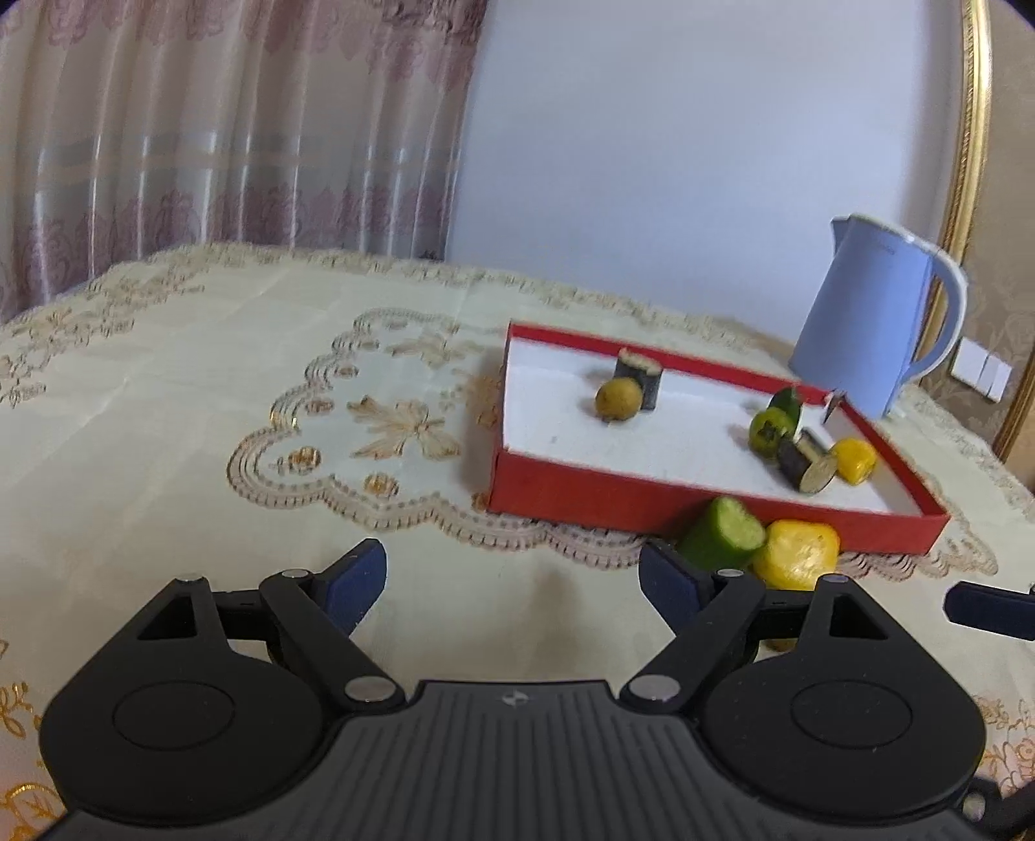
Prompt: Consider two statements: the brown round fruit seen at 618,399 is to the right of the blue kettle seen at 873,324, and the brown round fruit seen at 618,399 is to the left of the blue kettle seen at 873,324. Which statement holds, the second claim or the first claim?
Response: the second claim

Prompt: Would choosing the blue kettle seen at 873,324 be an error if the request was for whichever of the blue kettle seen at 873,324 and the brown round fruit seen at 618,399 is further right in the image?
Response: no

